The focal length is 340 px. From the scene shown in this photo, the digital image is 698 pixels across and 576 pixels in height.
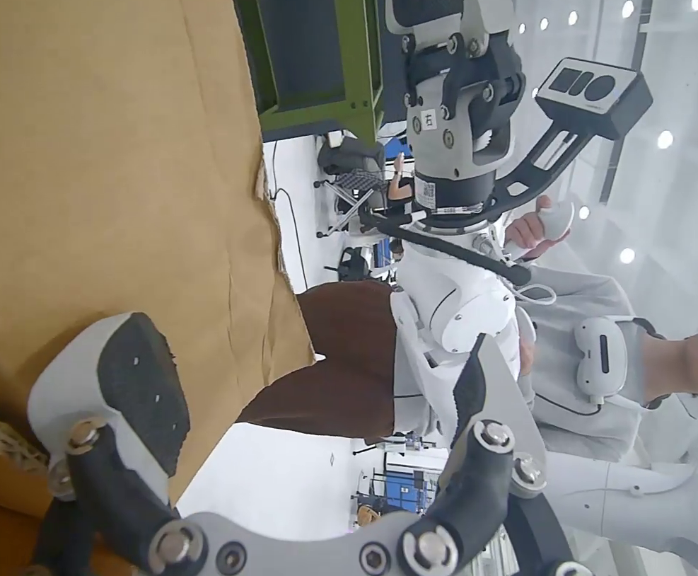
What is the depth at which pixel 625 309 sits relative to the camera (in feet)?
2.60

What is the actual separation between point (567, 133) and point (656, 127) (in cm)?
560.8

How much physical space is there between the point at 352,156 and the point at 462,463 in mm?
3137

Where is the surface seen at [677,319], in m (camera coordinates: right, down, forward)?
(3.581, 0.334, 3.838)

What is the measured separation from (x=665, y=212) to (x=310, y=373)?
16.803 ft

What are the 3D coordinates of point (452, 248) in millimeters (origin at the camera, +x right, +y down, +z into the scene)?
(75, -28, 259)

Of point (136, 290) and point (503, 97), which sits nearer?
point (136, 290)

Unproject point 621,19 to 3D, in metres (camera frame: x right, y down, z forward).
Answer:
(3.462, -3.403, 4.538)

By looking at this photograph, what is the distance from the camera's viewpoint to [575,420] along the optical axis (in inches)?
28.81

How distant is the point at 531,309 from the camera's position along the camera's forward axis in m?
0.86

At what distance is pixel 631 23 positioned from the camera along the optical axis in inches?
173.75

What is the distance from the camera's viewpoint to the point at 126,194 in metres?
0.10

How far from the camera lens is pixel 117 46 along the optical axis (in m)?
0.10

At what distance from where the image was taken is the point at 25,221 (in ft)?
0.25

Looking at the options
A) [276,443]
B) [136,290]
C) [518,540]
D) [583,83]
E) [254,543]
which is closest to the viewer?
[254,543]

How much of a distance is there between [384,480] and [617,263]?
4.18 meters

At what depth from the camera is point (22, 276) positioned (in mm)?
74

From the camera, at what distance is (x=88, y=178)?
92 mm

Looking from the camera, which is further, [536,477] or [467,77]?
[467,77]

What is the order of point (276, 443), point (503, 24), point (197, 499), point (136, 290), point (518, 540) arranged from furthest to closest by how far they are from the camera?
point (276, 443)
point (197, 499)
point (503, 24)
point (136, 290)
point (518, 540)

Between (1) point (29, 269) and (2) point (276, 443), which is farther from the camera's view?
(2) point (276, 443)

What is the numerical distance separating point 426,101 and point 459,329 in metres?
0.19
